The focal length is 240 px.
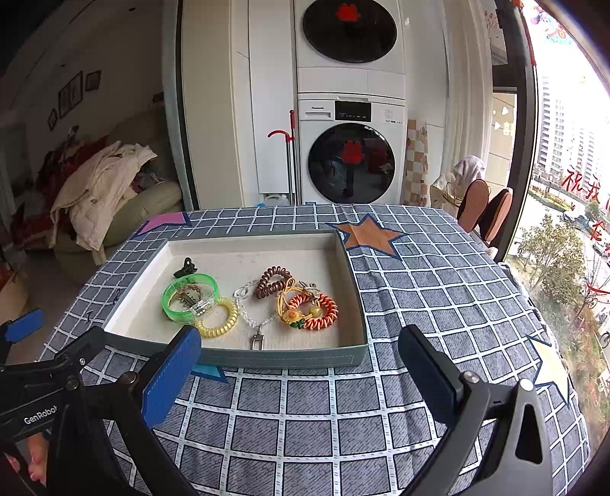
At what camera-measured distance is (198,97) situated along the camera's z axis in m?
0.820

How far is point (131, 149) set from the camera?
100.1 cm

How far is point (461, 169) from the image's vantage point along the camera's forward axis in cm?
79.2

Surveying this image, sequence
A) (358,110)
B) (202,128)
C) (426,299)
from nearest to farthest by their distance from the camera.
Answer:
(426,299), (202,128), (358,110)

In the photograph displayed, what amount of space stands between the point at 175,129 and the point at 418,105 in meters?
1.376

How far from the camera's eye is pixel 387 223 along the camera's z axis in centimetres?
44.4

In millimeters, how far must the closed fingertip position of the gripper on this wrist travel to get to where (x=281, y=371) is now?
102

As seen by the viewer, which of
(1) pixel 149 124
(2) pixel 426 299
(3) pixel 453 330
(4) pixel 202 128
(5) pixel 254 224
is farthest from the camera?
(1) pixel 149 124

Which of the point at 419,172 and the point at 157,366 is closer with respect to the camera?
the point at 157,366

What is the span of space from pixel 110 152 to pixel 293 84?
1.097 metres

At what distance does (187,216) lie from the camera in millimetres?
518

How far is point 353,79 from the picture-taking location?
0.931 metres

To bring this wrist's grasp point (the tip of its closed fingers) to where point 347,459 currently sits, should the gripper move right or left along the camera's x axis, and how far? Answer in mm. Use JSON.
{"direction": "right", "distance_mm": 36}

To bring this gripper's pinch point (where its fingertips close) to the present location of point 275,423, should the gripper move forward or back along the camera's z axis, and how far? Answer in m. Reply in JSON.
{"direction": "forward", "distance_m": 0.031}

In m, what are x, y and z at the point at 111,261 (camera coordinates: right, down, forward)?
(-0.393, 0.003, 0.377)

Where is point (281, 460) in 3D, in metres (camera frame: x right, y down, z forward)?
(-0.014, 0.155, 0.132)

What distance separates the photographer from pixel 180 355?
7.7cm

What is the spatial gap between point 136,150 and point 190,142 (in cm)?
40.9

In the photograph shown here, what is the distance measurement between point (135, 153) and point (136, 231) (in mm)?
830

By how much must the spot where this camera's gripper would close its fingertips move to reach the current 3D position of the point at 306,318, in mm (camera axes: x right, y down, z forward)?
(7, 23, 108)

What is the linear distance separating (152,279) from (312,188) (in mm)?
1143

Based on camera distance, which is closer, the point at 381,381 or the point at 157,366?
the point at 157,366

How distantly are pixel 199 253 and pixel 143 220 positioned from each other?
702 millimetres

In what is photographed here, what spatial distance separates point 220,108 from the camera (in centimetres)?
85.6

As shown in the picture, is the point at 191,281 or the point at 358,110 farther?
the point at 358,110

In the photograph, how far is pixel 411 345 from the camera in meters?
0.084

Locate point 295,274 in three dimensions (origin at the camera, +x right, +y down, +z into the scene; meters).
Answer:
(-0.004, 0.019, 0.321)
